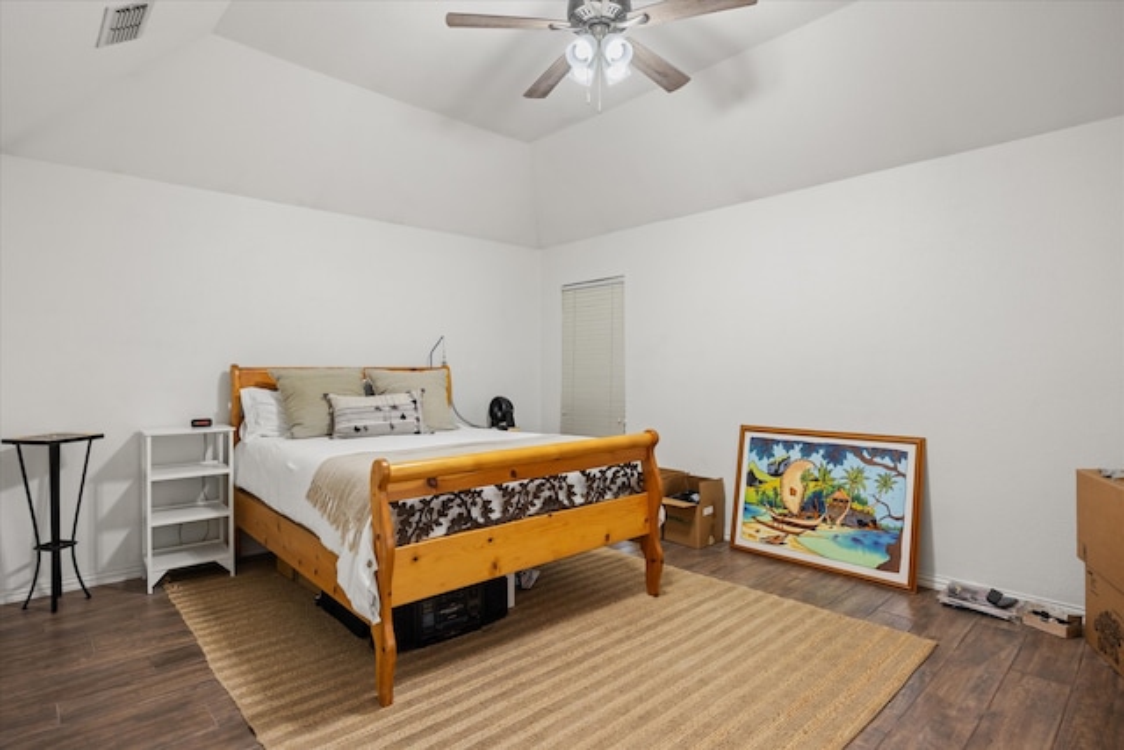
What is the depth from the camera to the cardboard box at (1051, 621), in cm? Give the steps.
Edges: (1022, 611), (1082, 629)
Real size parallel to the image plane ≈ 28.2 cm
Size in the image = sqrt((1082 - 1022)^2 + (629 - 611)^2) = 63 px
Focal length ≈ 580 px
Distance = focal length * real size / size in the image = 580 * 28.2 / 63 = 259.6 cm
